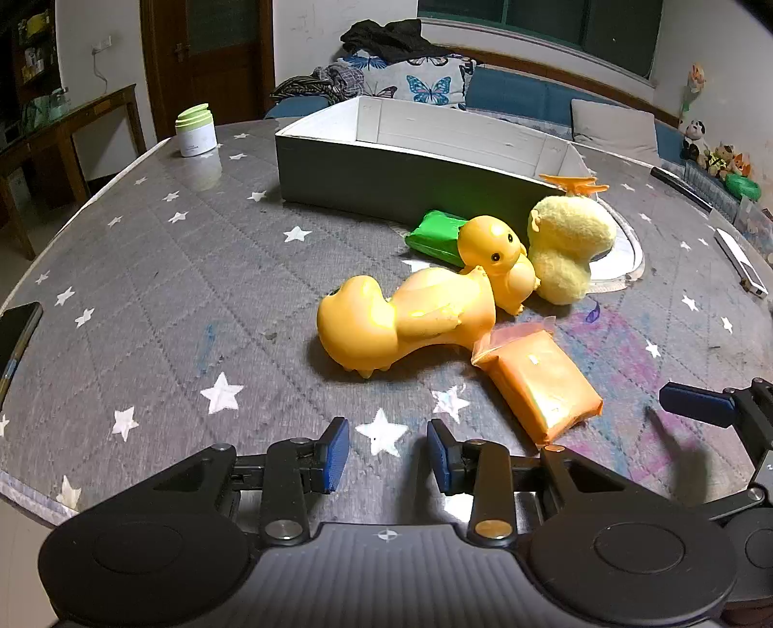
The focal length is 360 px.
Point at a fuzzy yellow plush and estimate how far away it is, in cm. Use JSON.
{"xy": [570, 227], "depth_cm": 20.3}
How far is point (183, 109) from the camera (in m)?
1.730
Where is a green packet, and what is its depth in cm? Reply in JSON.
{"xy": [436, 236], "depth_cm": 25.3}
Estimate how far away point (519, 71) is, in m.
1.622
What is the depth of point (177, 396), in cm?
17.9
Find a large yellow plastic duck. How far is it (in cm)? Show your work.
Location: (366, 332)
Edge pixels: (320, 338), (491, 292)
Apparent size = √((491 - 320)² + (338 - 292)²) = 177 px
Physical size ≈ 9.1 cm
Distance from the camera = focal length × physical size / apparent size = 360 × 9.1 / 177 = 18.5 cm
